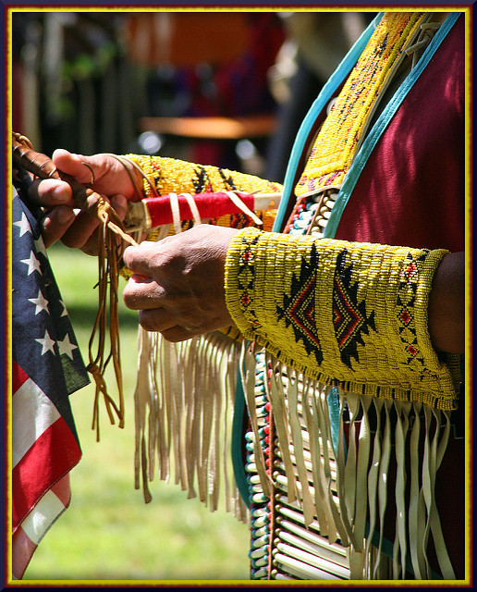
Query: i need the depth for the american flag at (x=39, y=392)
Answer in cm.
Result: about 108 cm
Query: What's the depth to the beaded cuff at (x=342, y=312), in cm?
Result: about 97 cm
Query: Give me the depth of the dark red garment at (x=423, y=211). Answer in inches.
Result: about 40 in
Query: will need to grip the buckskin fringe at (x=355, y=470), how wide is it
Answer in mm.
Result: about 216 mm
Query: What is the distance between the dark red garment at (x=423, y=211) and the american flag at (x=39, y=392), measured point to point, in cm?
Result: about 41 cm
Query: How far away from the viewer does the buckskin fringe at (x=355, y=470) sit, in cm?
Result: about 105 cm
